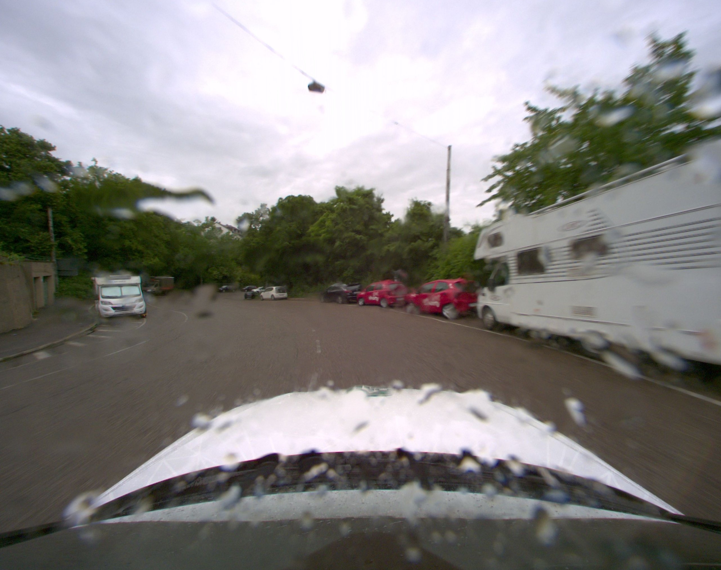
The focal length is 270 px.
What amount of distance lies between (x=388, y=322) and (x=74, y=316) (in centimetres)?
2115

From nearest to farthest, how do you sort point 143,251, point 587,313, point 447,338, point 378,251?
point 587,313 → point 447,338 → point 378,251 → point 143,251

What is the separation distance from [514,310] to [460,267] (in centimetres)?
811

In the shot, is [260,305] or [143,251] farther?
[143,251]

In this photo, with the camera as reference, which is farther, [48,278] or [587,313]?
[48,278]

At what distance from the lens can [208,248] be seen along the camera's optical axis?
2148 inches

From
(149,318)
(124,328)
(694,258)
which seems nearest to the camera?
(694,258)

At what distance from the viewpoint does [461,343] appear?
646 cm

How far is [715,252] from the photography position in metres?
3.14

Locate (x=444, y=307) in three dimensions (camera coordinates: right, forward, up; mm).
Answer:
(3284, 10563, -868)

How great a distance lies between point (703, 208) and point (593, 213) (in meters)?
1.38

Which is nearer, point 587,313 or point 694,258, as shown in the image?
point 694,258

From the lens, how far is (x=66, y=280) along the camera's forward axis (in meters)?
30.5

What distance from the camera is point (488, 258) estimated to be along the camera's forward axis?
25.8ft

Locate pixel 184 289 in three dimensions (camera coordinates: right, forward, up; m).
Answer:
(-37.43, 59.10, -0.96)

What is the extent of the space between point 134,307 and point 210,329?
30.1 feet

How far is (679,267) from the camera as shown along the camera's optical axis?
11.3 ft

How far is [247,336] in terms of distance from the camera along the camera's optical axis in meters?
8.92

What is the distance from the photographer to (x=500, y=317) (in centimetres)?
739

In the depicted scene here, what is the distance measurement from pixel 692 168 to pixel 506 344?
3.96 m

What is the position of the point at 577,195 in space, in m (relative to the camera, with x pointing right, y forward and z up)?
(3.89, 4.82, 1.59)

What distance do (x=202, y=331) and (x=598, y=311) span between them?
1158cm

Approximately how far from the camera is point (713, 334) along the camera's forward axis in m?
3.16
